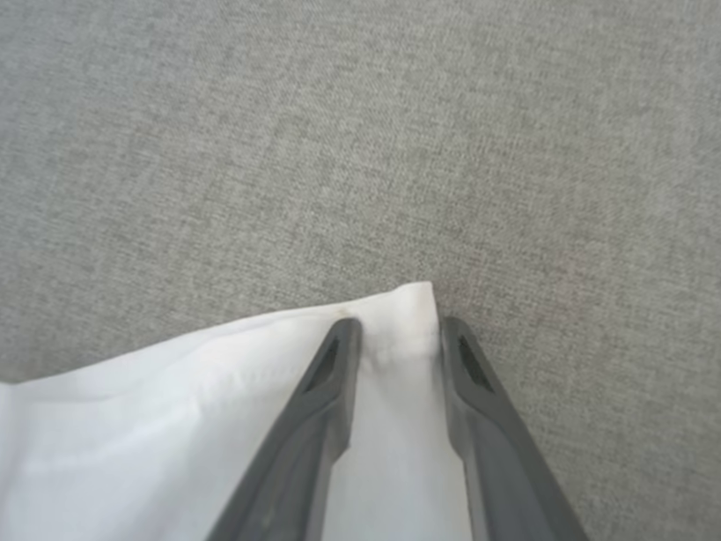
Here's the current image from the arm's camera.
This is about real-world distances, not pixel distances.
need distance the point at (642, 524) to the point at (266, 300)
9.7 cm

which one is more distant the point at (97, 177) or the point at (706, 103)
The point at (97, 177)

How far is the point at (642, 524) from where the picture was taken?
8.1 cm

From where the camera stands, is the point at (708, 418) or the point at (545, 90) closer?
The point at (708, 418)

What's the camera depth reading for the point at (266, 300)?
10.9 cm

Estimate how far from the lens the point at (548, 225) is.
9.7 cm

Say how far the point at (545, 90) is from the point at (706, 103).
3.9 cm

